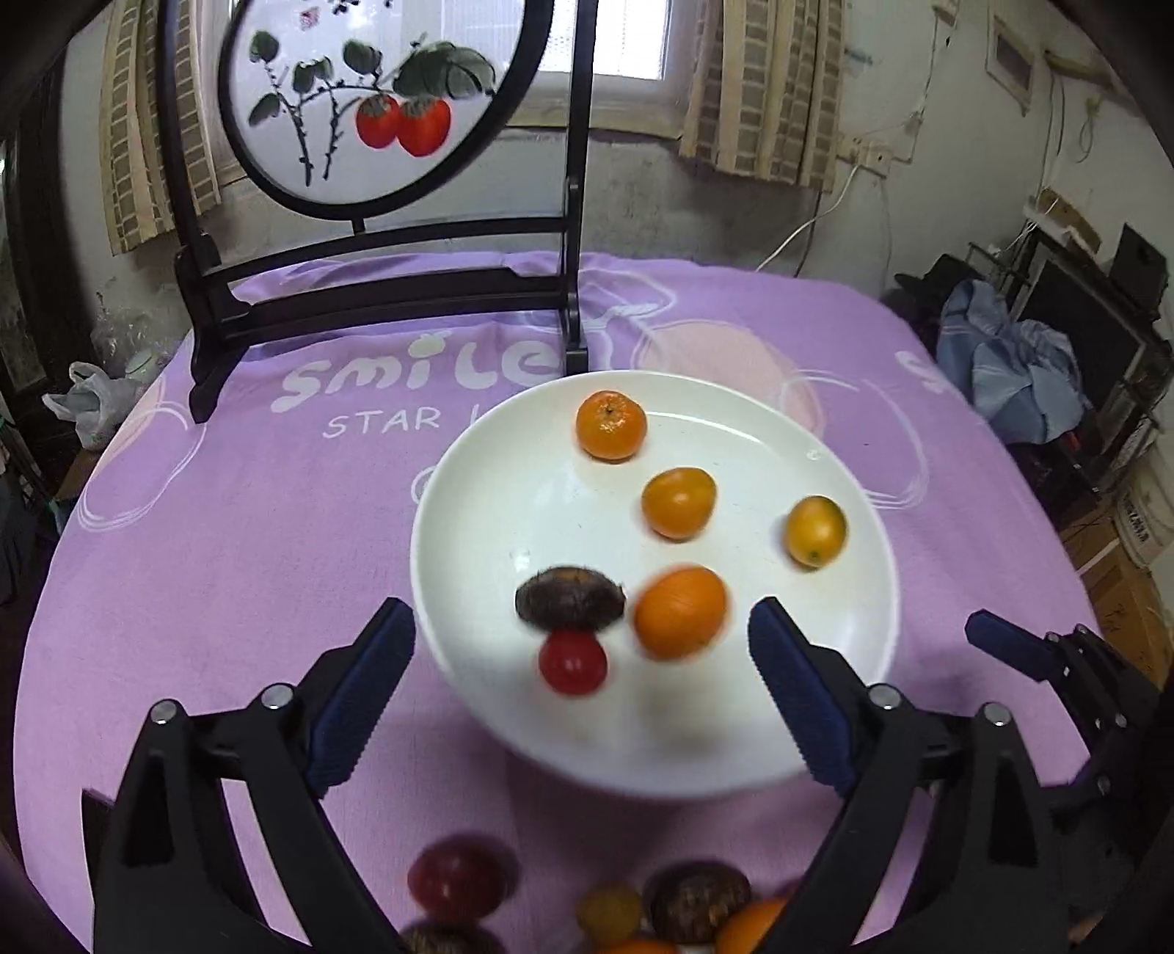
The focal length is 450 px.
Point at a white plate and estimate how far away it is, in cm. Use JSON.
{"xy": [515, 501], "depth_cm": 25.0}
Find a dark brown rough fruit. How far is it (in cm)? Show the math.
Pixel: (564, 597)
Edge pixels: (515, 599), (624, 599)
Span in the image = 624 - 515 = 109 px
Real span ~ 4.6 cm
Distance = focal length * real span / span in the image = 450 * 4.6 / 109 = 19.0 cm
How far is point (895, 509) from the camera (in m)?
0.263
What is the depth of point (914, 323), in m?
0.898
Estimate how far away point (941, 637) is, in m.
0.203
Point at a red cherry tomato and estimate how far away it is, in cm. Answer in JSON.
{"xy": [572, 660], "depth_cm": 17.0}
